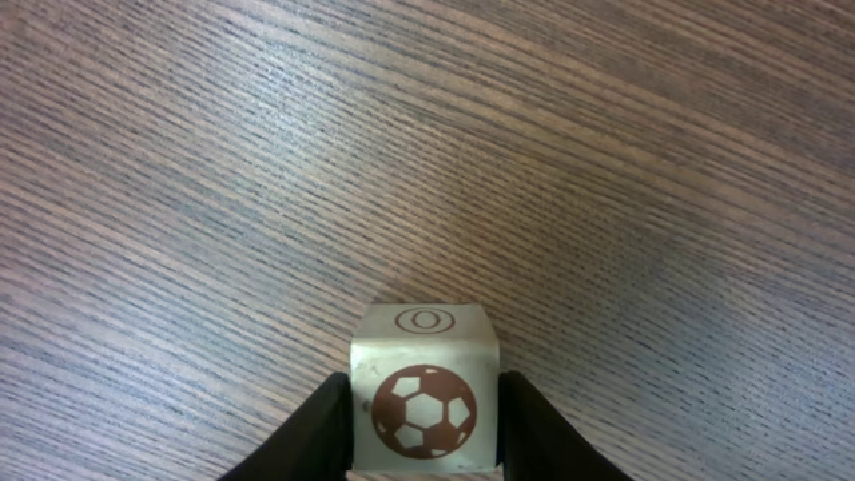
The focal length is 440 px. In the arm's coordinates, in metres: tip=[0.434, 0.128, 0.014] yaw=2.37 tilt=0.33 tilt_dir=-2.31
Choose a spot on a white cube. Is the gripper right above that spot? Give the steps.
White cube: pixel (425, 345)
Going straight down, the gripper lands at: (423, 395)
Gap right in the picture ≈ 0.000 m
Gap up in the picture ≈ 0.014 m
Picture right, in the arm's axes = (cos(yaw), sin(yaw)) = (cos(2.37), sin(2.37)) = (-0.717, 0.697)
Picture up, in the arm's axes = (-sin(yaw), cos(yaw)) = (-0.697, -0.717)
Move = gap right × picture right + gap up × picture up = 0.000 × (-0.717, 0.697) + 0.014 × (-0.697, -0.717) = (-0.010, -0.010) m
New position = tip + move = (0.434, 0.128) + (-0.010, -0.010) = (0.424, 0.118) m
Distance to move = √((-0.010)² + (-0.010)²) = 0.014 m
Lined up (within 0.02 m)? 0.014 < 0.02, so yes
